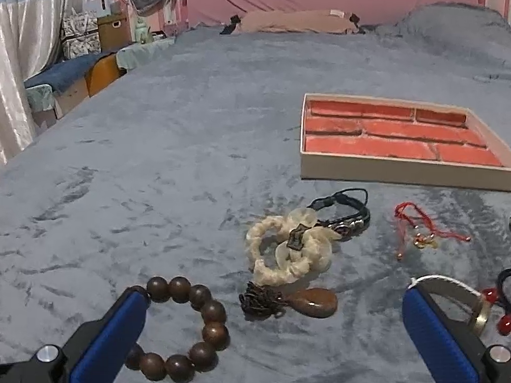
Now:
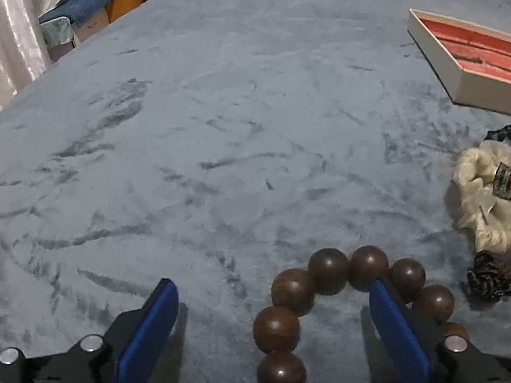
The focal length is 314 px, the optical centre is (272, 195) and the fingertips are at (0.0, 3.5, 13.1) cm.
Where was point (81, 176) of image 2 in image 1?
[48, 233]
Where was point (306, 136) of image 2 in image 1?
[176, 213]
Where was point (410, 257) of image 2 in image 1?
[204, 284]
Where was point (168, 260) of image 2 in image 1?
[85, 280]
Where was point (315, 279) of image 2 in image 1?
[149, 292]
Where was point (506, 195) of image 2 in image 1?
[297, 247]
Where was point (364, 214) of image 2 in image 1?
[192, 261]
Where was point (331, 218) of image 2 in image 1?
[172, 262]
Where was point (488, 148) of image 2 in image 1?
[289, 215]
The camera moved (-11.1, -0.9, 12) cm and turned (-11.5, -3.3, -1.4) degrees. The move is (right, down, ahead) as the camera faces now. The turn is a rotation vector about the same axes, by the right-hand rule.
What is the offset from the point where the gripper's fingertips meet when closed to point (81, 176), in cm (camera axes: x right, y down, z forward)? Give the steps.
In image 1: (48, 233)
Lens distortion: too large to triangulate
Estimated depth ~ 20.4 cm
Right of the camera ~ -14.3 cm
Down from the camera ~ -1.5 cm
From the fingertips = (right, down, depth) - fingertips = (-14.3, -1.5, 20.4) - (0.0, 3.5, 13.1) = (-14.3, -5.0, 7.3) cm
Between the fingers? no
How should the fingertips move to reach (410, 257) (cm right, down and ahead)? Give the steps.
In image 1: (204, 284)
Lens distortion: too large to triangulate
Estimated depth ~ 15.1 cm
Right of the camera ~ 7.2 cm
Down from the camera ~ 3.2 cm
From the fingertips = (right, down, depth) - fingertips = (7.2, 3.2, 15.1) - (0.0, 3.5, 13.1) = (7.2, -0.3, 2.0) cm
Between the fingers? no
